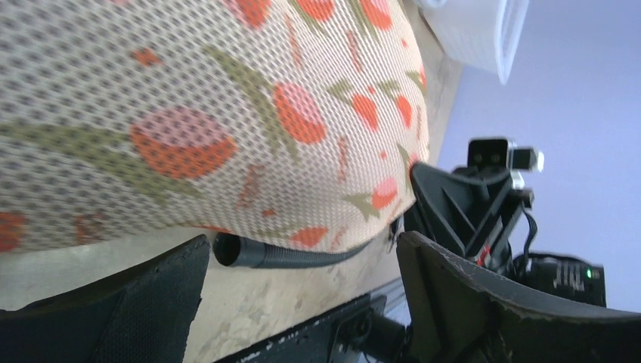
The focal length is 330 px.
How far off are the gripper fingertips from the black ribbed hose seen at (x=239, y=251)?
Answer:
8.2 cm
